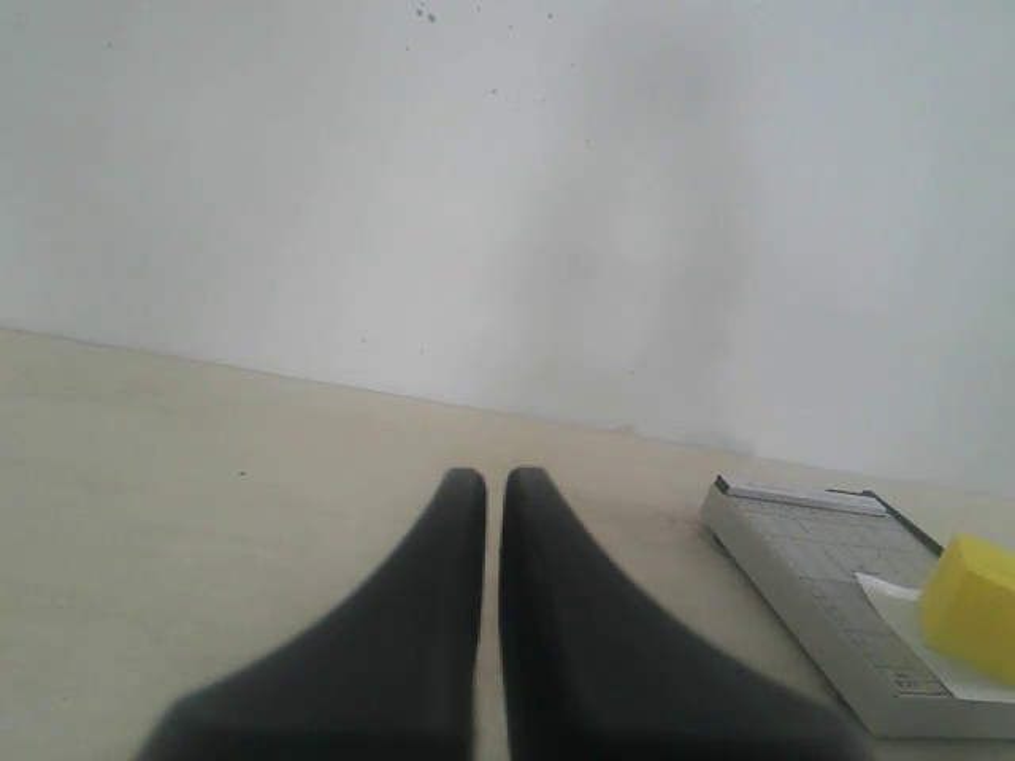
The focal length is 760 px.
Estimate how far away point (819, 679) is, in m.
0.497
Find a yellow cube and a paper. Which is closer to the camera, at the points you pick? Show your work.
Yellow cube: at (968, 598), depth ~ 48.6 cm
Paper: at (893, 601), depth ~ 54.3 cm
Depths: 48.6 < 54.3
Answer: yellow cube
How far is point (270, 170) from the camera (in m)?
0.608
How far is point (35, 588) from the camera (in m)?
0.390
